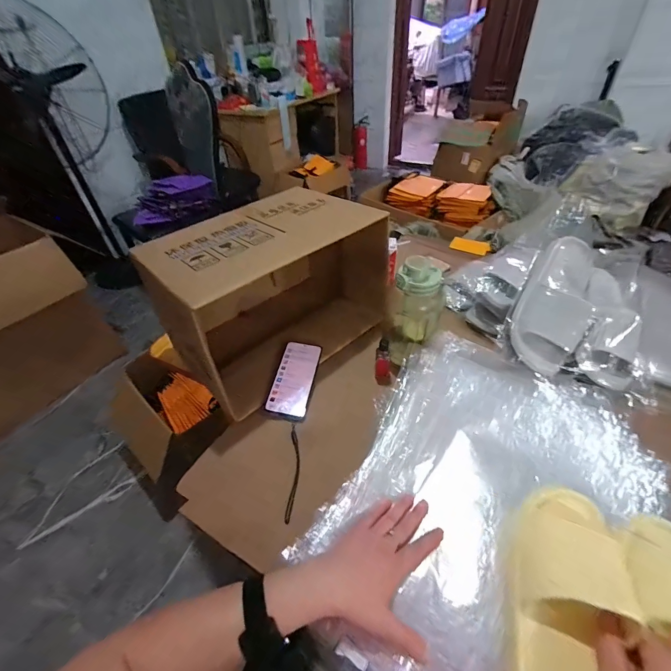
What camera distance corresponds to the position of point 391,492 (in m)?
0.479

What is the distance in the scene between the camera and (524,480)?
48.6 centimetres

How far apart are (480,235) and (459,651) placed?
1.135 metres

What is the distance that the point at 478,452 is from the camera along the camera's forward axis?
0.518 m

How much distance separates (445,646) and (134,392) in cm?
131.9

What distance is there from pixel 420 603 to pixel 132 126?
8.362ft

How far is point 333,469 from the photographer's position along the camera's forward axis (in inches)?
22.26

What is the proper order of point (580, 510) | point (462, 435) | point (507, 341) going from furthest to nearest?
1. point (507, 341)
2. point (462, 435)
3. point (580, 510)

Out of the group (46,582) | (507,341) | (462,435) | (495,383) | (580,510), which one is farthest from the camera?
(46,582)

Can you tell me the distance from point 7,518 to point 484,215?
101.56 inches

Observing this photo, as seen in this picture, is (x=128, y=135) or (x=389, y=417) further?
(x=128, y=135)

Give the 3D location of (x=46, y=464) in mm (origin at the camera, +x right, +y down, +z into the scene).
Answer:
(-1053, 469, 1235)

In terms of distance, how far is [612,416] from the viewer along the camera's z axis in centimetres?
53.2

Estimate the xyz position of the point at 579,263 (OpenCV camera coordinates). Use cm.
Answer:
(49.8, -14.8, 69.2)

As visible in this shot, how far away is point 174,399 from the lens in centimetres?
117.9

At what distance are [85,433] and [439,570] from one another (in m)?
1.399

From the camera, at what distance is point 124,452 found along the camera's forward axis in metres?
1.332

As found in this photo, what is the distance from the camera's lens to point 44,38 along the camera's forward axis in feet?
5.035

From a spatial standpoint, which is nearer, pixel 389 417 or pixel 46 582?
pixel 389 417

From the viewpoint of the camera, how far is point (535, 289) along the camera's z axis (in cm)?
66.5

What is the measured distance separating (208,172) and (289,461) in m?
2.035

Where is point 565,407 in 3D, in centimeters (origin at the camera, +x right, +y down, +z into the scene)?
(37.5, 11.8, 55.3)

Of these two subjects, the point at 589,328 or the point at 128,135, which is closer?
the point at 589,328
